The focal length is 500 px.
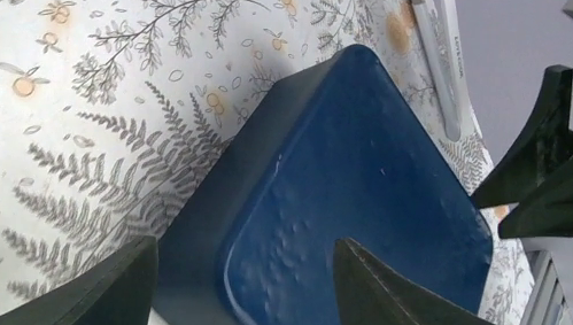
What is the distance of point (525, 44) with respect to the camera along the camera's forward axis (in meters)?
0.581

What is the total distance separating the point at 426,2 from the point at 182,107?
34.3cm

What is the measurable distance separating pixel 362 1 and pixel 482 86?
258 mm

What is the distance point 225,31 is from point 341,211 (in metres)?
0.135

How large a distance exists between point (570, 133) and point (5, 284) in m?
0.383

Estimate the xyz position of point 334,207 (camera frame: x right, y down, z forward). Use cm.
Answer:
(2.3, 2.2, 24.6)

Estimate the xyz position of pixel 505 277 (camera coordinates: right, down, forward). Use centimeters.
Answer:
(24.0, 12.7, 55.3)

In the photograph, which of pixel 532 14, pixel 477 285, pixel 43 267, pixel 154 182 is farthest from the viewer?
pixel 532 14

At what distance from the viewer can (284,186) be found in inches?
8.79

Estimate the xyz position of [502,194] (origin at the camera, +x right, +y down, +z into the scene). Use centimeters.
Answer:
(16.7, 2.5, 39.5)

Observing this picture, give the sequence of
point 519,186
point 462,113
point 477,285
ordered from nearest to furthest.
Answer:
1. point 477,285
2. point 519,186
3. point 462,113

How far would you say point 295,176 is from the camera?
23.0 centimetres

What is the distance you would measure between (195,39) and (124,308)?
0.204 metres

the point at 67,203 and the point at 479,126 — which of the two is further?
the point at 479,126

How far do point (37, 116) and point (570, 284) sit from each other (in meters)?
0.693

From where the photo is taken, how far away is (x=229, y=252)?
0.636 ft

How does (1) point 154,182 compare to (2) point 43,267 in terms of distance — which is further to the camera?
(1) point 154,182

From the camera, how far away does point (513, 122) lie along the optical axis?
62.2 centimetres

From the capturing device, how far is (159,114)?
0.832 ft

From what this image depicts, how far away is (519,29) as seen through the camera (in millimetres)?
578

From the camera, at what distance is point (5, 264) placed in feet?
0.603

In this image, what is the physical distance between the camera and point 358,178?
0.265 meters
